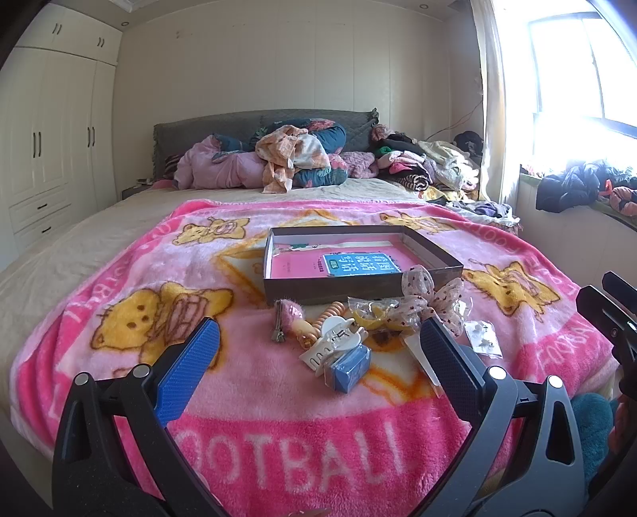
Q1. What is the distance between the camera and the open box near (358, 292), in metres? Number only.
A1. 0.318

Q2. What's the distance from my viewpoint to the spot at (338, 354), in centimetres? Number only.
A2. 20.7

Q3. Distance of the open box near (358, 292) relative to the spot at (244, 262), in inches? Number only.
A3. 8.6

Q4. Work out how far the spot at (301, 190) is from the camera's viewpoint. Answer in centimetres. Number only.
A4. 124.7

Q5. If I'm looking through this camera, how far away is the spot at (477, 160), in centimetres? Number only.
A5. 165.4

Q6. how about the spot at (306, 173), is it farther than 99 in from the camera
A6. no

